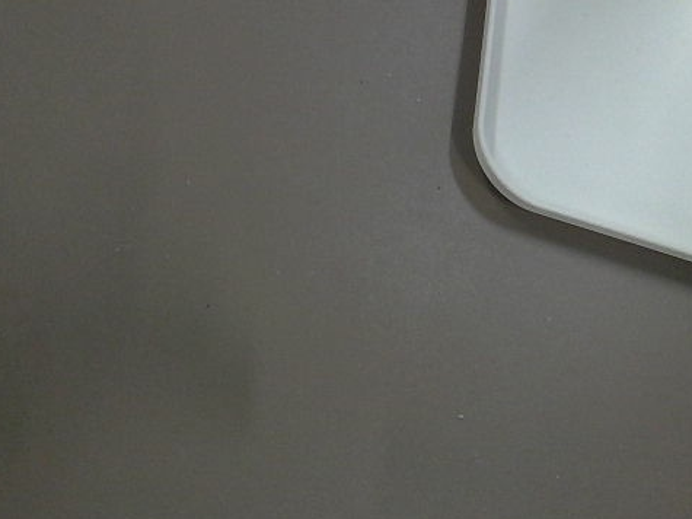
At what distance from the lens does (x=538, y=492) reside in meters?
0.28

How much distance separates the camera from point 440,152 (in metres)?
0.31

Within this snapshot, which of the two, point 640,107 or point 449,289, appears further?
point 640,107

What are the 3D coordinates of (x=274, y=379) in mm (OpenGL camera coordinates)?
(-27, -45, -255)

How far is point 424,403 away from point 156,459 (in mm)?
105

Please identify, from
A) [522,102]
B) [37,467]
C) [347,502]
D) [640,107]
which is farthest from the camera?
[640,107]

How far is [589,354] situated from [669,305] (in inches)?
2.25

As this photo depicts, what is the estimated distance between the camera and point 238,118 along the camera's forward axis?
284 millimetres

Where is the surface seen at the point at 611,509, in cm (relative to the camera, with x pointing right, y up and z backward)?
(11.1, -10.5, -28.5)

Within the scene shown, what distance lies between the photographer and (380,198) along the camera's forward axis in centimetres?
29.5

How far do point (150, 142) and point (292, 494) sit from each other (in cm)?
14.6

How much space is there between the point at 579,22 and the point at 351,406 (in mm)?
245

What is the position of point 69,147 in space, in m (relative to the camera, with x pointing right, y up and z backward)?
(-0.105, 0.042, -0.256)

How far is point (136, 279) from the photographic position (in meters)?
0.25

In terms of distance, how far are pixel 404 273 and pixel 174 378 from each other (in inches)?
4.09

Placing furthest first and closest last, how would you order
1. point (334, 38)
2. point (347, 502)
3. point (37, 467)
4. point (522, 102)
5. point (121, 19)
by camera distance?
point (522, 102) > point (334, 38) > point (121, 19) > point (347, 502) > point (37, 467)

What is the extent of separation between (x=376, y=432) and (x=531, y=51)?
21.0cm

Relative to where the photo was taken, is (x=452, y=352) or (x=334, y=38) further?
(x=334, y=38)

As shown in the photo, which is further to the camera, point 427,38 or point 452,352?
point 427,38

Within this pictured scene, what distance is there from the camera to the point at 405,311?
0.28 m

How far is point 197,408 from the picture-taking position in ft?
0.80

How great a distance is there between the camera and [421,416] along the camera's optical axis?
27.0 centimetres

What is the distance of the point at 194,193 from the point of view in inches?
10.54
